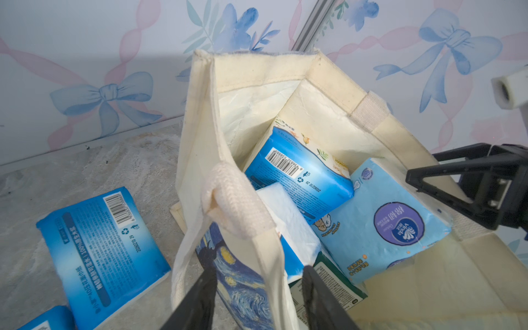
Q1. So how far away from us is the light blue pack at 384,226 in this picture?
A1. I'd estimate 21.7 centimetres.

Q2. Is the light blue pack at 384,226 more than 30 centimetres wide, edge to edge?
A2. nope

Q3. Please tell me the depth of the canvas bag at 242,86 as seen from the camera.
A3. Roughly 15.3 centimetres.

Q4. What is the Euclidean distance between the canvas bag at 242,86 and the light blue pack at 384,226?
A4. My estimate is 21.4 centimetres.

